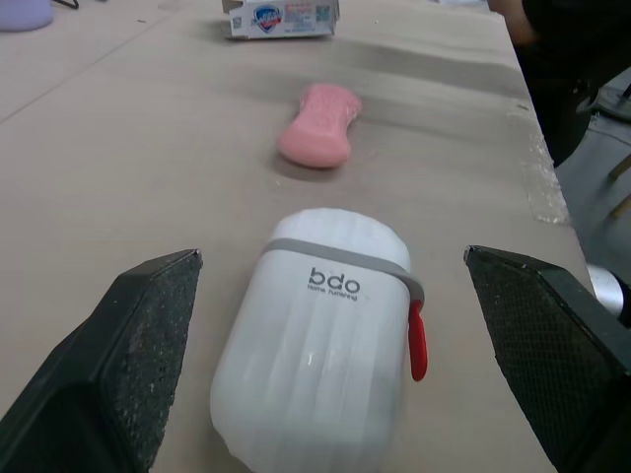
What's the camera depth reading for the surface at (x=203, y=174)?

9.3 in

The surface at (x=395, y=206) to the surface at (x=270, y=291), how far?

4.8 in

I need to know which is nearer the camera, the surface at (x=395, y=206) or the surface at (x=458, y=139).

the surface at (x=395, y=206)

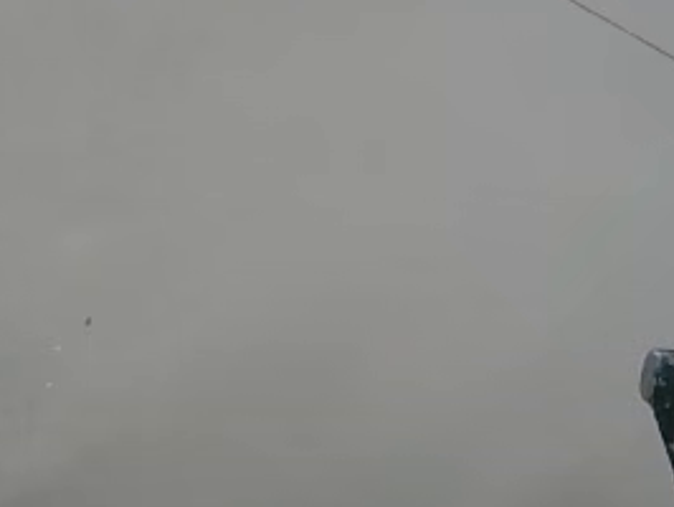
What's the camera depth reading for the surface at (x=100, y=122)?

7.5 in

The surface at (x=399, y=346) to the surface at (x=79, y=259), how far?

2.2 in

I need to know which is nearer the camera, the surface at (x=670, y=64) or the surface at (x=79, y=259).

the surface at (x=79, y=259)

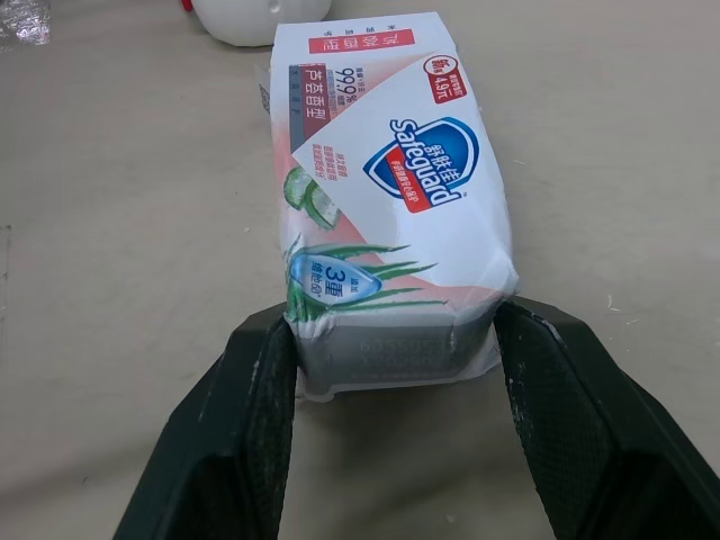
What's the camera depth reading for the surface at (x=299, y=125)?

4.8 in

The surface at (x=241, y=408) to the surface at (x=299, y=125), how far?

3.3 in

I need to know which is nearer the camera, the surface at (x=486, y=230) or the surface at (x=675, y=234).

the surface at (x=486, y=230)

